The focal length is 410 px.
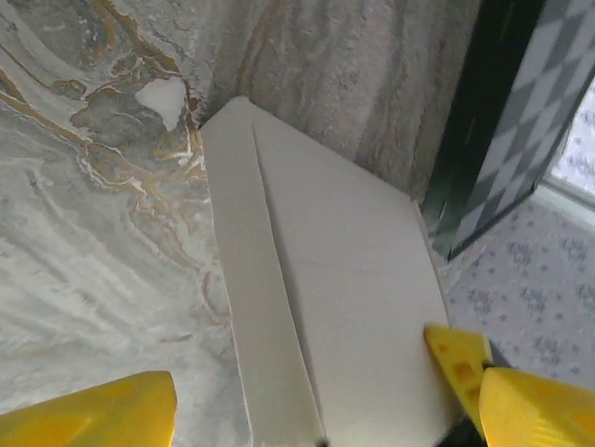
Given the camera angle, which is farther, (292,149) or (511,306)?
(511,306)

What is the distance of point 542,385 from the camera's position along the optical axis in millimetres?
72

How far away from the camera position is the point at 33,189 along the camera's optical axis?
5.78 inches

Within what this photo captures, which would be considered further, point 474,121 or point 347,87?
point 474,121

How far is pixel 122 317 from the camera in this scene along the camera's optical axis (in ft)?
0.685

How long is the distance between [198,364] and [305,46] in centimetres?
21.3

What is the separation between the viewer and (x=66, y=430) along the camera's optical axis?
7.1cm

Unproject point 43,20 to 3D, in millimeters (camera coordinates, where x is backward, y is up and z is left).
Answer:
(-122, 60, 75)

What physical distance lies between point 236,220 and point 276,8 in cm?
9.0

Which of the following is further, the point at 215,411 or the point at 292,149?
the point at 215,411

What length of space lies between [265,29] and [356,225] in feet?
0.341

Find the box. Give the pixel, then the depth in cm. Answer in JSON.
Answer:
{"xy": [337, 313], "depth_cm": 16.9}

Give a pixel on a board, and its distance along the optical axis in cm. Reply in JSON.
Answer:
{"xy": [558, 93], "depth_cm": 33.9}

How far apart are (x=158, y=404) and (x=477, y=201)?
33.6cm

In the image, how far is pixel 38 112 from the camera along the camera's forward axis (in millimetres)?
135

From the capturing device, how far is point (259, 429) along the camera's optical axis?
145 mm

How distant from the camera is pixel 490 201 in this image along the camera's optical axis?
14.94 inches

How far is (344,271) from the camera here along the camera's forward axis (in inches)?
7.34

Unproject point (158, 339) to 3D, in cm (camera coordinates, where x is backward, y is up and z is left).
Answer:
(-23.7, -6.7, 8.0)
